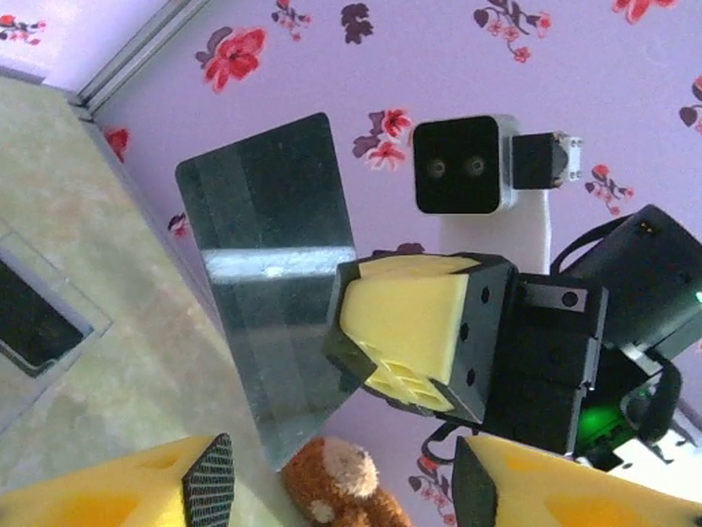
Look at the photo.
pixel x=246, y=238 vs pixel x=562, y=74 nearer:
pixel x=246, y=238
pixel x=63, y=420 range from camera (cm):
43.9
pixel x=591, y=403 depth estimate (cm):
28.6
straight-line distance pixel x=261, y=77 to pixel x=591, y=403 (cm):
66.6
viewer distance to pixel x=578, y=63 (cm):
68.6
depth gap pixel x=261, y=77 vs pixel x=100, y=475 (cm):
71.3
